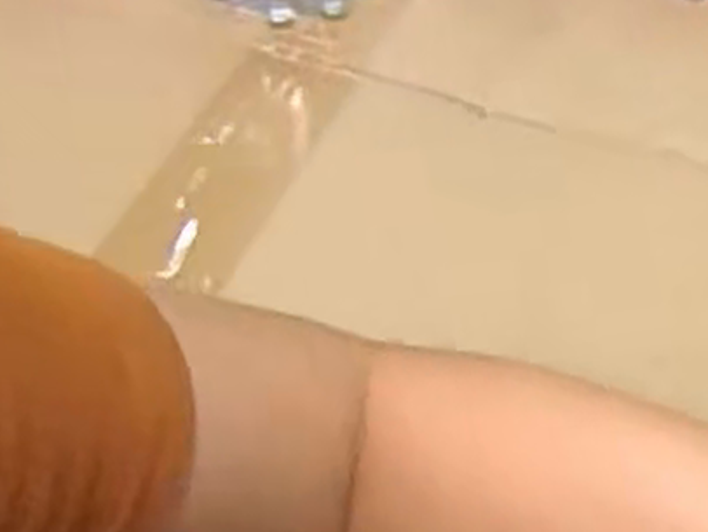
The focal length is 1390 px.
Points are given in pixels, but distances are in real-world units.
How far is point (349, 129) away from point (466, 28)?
0.086 m

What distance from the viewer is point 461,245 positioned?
664 millimetres

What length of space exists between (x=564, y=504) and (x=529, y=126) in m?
0.341

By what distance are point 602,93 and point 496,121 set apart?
0.057 metres

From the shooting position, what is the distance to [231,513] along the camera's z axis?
0.383 metres

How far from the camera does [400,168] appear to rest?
0.684m

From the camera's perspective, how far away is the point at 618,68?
70.9cm

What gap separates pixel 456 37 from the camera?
2.350ft

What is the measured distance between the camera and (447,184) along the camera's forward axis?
0.678m

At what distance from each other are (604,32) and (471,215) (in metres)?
0.137

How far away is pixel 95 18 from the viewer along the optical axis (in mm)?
701

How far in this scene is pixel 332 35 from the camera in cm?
71.3

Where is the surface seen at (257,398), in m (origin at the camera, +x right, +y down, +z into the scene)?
(-0.026, 0.036, 0.380)

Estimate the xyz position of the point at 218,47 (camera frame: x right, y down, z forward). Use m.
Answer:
(-0.069, -0.111, 0.706)

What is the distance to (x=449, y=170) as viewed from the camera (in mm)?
681

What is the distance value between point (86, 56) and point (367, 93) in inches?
5.71

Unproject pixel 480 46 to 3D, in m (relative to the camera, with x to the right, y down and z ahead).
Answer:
(0.065, -0.113, 0.711)
